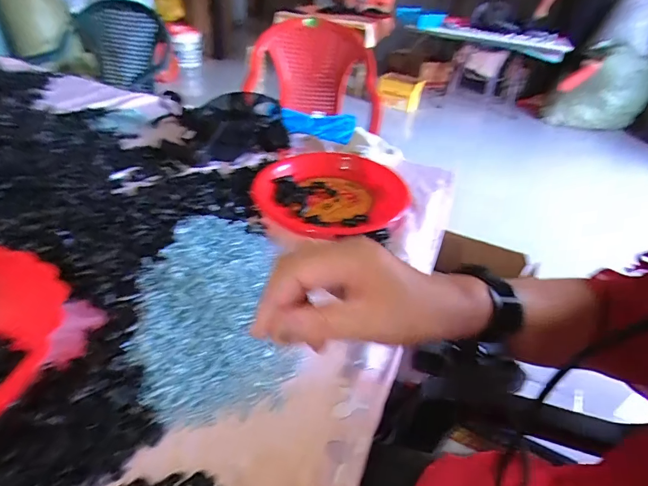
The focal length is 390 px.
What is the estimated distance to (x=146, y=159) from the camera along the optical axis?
735 millimetres

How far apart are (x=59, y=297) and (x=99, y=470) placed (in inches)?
6.64

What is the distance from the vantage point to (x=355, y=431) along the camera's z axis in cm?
36.0

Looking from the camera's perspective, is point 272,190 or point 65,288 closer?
point 65,288

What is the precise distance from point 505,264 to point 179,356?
110.1 cm

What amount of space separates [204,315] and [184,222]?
0.567 feet

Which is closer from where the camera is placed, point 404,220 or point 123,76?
point 404,220

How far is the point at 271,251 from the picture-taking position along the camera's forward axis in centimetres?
54.7

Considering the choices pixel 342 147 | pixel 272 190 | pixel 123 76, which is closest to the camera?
pixel 272 190

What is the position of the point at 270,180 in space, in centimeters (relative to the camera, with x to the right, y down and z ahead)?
(-9.8, -11.4, 70.2)

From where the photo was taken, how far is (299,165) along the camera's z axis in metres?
0.725

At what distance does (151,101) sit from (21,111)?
0.265m

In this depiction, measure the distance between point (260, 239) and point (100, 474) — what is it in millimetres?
333

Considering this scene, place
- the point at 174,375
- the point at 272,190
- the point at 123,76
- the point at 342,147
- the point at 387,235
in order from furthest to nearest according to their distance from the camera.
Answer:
the point at 123,76
the point at 342,147
the point at 272,190
the point at 387,235
the point at 174,375

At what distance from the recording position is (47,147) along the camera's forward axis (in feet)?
2.088

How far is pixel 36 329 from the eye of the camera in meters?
0.371

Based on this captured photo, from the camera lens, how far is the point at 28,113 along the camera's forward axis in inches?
26.92

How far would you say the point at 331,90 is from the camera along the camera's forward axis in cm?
152.8

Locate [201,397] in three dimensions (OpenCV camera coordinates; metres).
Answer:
(-0.115, 0.145, 0.362)

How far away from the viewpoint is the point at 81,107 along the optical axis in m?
0.910

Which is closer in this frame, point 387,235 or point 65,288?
point 65,288

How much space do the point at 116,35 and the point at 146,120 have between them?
903mm

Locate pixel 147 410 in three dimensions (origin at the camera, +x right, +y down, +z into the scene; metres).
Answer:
(-0.158, 0.149, 0.344)
